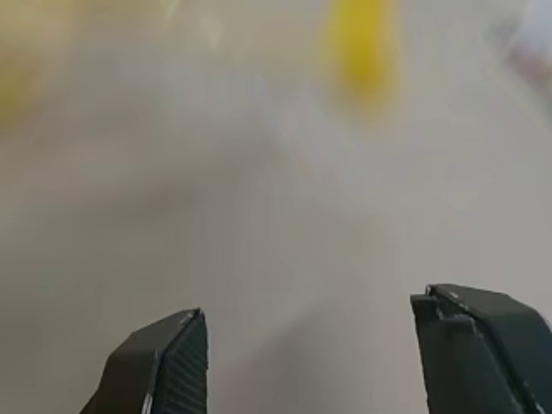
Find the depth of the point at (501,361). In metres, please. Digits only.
0.07
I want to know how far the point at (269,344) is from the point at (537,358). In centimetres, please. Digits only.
6
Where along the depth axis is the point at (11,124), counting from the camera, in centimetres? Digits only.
13
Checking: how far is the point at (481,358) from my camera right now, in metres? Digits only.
0.07
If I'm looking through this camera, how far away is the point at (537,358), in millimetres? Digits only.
68
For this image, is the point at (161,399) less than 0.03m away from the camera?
No.
